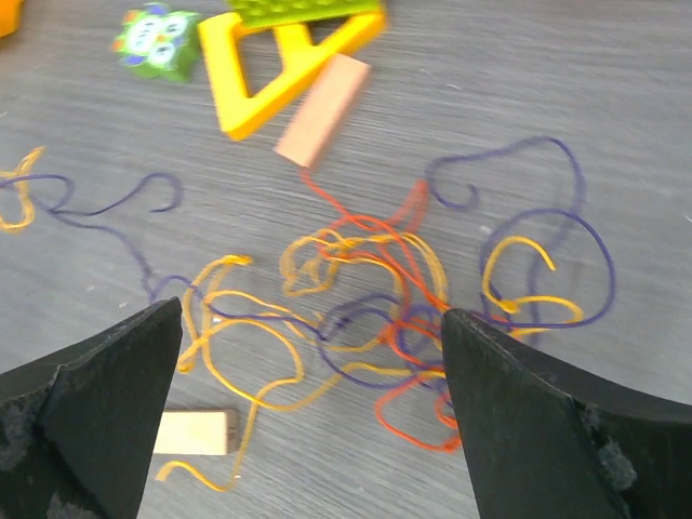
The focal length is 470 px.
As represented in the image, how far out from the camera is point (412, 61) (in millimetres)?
297

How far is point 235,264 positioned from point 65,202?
171mm

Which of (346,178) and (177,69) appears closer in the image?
(346,178)

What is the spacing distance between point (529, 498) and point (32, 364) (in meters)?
0.100

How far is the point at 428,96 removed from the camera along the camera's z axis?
289mm

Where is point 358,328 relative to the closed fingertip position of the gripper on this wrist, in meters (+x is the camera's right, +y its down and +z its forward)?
(0.019, 0.022, 0.124)

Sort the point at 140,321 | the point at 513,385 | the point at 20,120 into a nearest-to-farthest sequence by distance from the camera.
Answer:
1. the point at 513,385
2. the point at 140,321
3. the point at 20,120

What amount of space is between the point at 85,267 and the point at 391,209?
236 millimetres

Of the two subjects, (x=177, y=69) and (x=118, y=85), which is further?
(x=118, y=85)

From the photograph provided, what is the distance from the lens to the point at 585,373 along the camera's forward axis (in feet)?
0.311

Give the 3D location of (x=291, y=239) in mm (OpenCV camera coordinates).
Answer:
(-35, -13, 297)

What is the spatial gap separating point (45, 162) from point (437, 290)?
1.114 ft

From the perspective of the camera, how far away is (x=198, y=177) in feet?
1.076

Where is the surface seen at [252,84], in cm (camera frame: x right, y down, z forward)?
(-6.7, -12.4, 32.8)

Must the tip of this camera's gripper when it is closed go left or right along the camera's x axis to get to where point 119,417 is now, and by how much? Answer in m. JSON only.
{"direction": "left", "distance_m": 0.039}

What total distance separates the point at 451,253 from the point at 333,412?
11.2 centimetres

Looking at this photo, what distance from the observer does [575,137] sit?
10.19 inches

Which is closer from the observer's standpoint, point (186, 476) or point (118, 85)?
point (186, 476)

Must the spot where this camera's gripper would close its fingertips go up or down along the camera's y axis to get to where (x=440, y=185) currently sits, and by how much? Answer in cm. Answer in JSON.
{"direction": "up", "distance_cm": 6.0}

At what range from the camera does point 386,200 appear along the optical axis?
0.284 metres

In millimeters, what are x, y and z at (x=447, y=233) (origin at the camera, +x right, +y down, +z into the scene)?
(57, -15, 269)

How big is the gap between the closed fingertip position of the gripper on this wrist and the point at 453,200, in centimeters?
15.2

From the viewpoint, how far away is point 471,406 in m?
0.122

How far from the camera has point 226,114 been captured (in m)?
0.311

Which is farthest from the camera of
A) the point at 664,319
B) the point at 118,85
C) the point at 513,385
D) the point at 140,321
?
the point at 118,85

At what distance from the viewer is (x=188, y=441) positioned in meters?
0.273

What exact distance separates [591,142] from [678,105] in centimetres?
4.3
